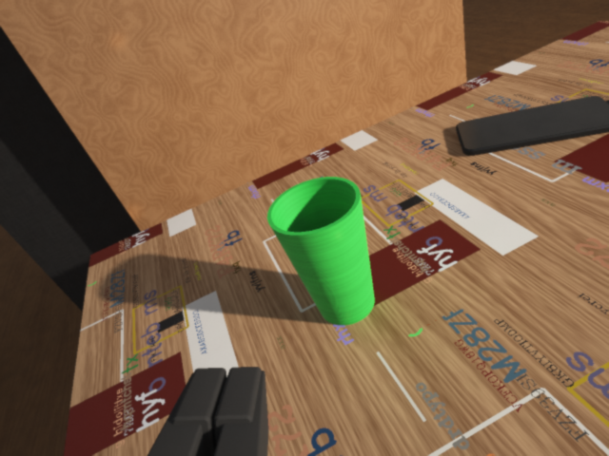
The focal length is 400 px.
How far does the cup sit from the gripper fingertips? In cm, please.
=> around 16.3 centimetres
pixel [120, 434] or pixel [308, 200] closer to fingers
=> pixel [308, 200]
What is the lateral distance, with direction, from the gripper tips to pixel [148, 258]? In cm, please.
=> left 16.5 centimetres
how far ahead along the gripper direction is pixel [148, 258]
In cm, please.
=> around 36.4 centimetres
